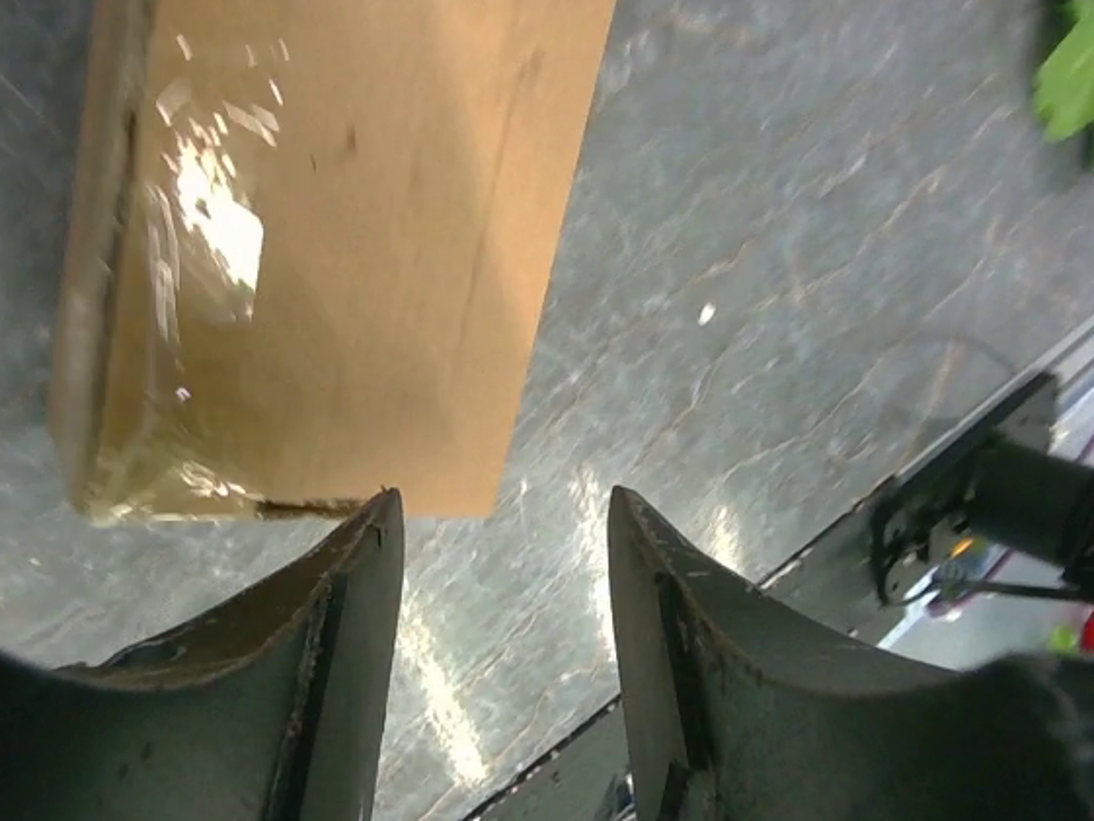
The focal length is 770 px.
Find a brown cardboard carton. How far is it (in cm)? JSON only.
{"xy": [332, 133], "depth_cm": 14.1}
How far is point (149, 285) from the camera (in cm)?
13.1
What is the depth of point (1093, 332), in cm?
53.1
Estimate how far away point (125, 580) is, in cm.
19.4
